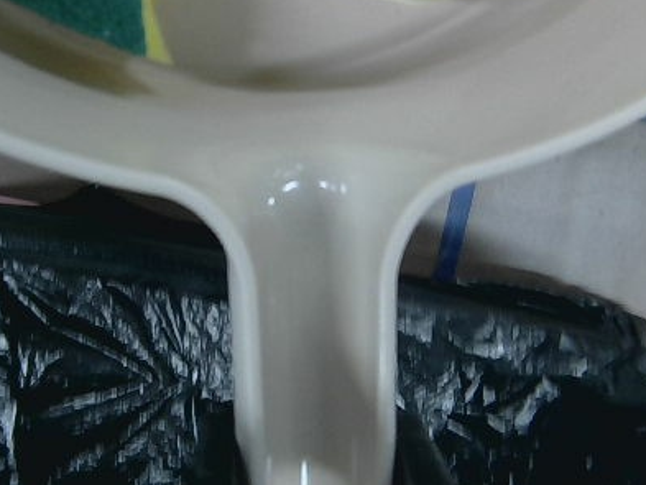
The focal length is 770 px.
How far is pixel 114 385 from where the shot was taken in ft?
0.938

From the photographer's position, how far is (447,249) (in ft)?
1.190

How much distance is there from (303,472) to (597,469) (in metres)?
0.174

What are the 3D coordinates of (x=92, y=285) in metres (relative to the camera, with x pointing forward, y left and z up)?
(0.276, 0.084, -0.016)

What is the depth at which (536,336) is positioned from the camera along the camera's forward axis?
0.262m

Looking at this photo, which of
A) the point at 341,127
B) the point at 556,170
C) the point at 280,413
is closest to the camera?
the point at 280,413

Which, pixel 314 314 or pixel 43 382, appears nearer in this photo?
pixel 314 314

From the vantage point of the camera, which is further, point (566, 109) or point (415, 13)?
point (415, 13)

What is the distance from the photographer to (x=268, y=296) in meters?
0.151

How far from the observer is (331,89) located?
0.626 feet

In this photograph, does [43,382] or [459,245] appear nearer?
[43,382]

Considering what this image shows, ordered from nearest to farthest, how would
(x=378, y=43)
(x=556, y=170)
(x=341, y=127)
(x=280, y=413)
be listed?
(x=280, y=413) → (x=341, y=127) → (x=378, y=43) → (x=556, y=170)

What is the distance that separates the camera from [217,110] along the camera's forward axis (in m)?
0.178

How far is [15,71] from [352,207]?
7.9 centimetres

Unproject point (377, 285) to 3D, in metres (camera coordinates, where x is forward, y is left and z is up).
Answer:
(0.151, -0.010, -0.008)

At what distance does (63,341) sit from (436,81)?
17.3 centimetres

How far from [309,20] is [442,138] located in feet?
0.182

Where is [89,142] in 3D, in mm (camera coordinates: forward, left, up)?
(149, 46, 20)

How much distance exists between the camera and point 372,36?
0.199 m

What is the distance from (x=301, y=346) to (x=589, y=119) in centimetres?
7.1

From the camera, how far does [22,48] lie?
0.174 metres

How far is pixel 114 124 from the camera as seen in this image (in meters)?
0.161

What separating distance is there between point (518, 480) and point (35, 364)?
0.619 feet
